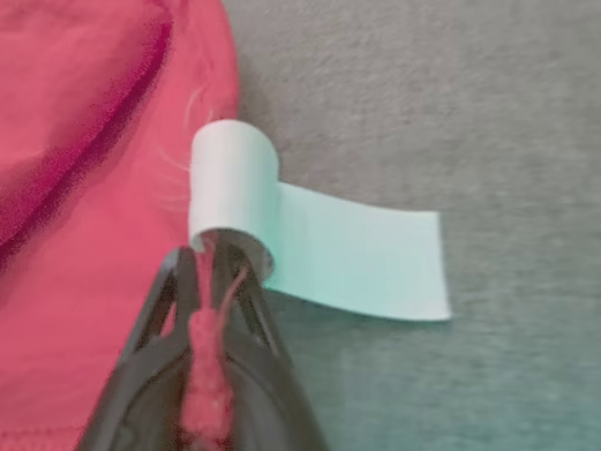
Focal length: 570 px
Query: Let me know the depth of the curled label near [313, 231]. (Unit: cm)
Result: 12.0 centimetres
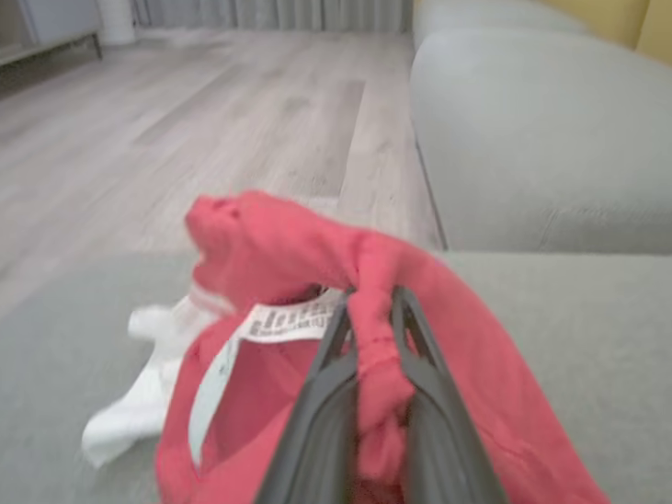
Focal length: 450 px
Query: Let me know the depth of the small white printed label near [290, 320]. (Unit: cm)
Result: 13.0 centimetres
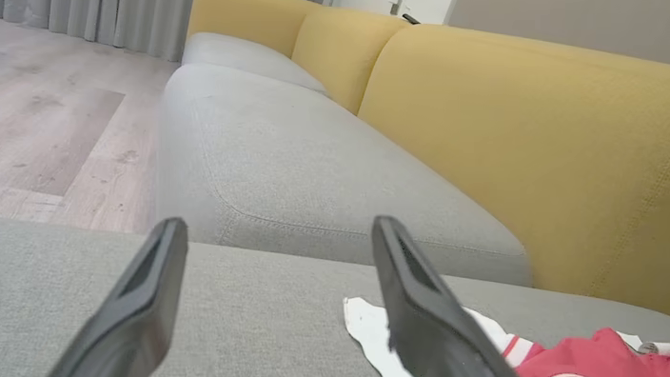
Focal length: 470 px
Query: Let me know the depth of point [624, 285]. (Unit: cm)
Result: 76.8 centimetres
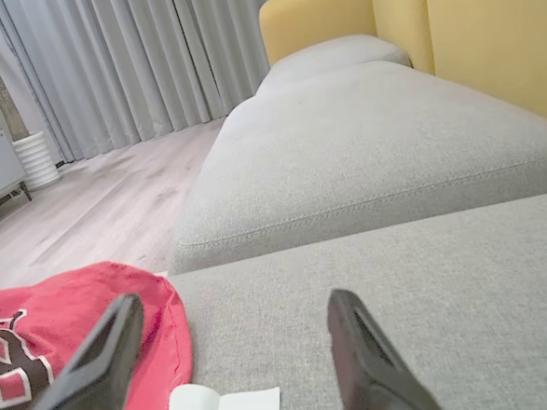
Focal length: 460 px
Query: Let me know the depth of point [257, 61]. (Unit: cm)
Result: 362.7 centimetres
